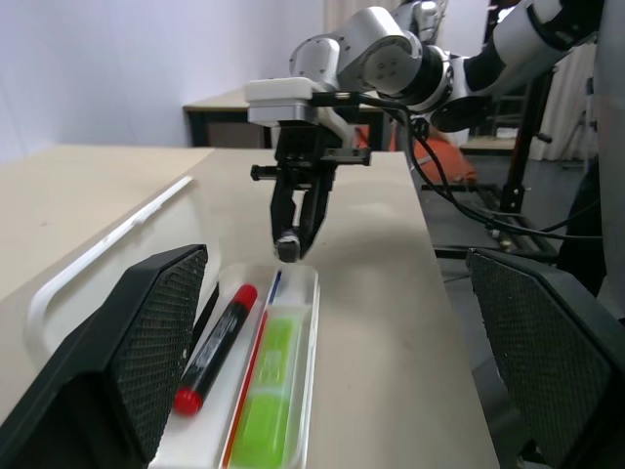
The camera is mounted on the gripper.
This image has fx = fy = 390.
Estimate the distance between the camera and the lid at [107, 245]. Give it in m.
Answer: 0.183
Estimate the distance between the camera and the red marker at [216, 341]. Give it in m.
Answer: 0.264
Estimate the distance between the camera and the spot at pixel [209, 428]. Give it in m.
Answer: 0.211
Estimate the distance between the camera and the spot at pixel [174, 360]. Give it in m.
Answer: 0.080
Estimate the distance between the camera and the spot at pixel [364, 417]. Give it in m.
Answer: 0.227
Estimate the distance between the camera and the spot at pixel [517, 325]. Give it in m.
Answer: 0.079
